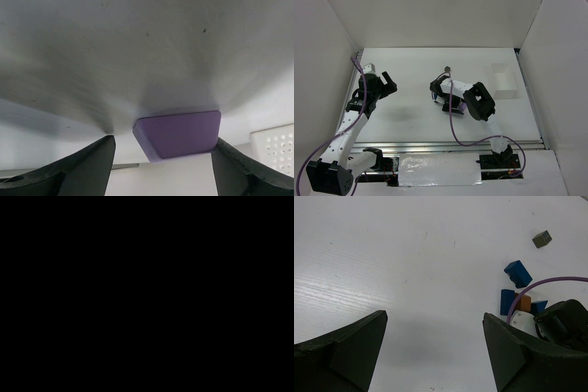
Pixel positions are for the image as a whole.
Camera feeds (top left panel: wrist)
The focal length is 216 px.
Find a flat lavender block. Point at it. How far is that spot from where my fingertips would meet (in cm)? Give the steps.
Where the fingertips would meet: at (161, 140), depth ~ 14.9 cm
Flat lavender block: at (179, 133), depth ~ 12.0 cm
Forward = object depth - fingertip depth = 12.0 - 14.9 = -2.9 cm
Right of the fingertips ~ 1.1 cm
Down from the fingertips ~ -0.7 cm
Total distance = sqrt(forward**2 + right**2 + down**2) = sqrt((-2.9)**2 + 1.1**2 + (-0.7)**2) = 3.2 cm
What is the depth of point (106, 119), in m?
0.110
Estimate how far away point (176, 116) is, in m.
0.122
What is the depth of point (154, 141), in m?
0.117
